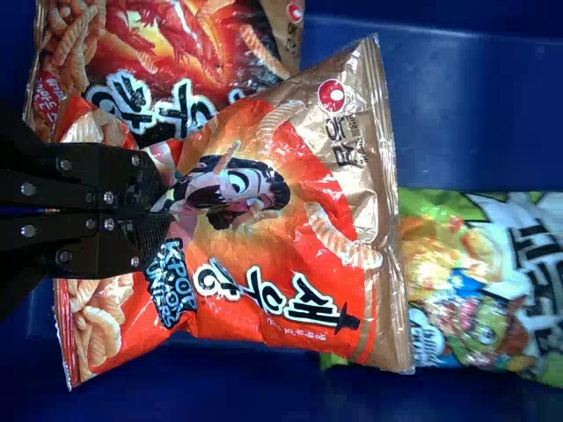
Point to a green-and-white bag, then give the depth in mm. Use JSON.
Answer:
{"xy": [475, 281], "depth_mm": 214}

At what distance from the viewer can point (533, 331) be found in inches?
8.37

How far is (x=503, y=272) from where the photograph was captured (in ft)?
0.707

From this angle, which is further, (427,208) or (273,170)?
(427,208)

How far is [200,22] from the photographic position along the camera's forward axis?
20.6 centimetres

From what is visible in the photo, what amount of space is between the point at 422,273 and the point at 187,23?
0.684ft

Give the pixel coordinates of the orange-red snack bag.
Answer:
(264, 263)

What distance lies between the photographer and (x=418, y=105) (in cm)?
26.1

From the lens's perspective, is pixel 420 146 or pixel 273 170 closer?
pixel 273 170

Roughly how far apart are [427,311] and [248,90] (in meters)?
0.176

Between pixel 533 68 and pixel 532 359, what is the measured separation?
0.695ft

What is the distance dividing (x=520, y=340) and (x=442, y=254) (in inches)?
2.83

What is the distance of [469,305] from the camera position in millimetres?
213

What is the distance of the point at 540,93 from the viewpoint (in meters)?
0.263

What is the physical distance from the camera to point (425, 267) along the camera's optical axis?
21.4cm

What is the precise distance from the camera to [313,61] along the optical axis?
0.254 m

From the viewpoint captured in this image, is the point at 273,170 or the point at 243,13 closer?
the point at 273,170

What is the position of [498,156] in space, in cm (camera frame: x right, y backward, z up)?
(16.2, -26.2, 4.0)

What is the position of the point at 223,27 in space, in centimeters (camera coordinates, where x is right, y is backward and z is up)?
(-3.7, -20.9, 11.0)
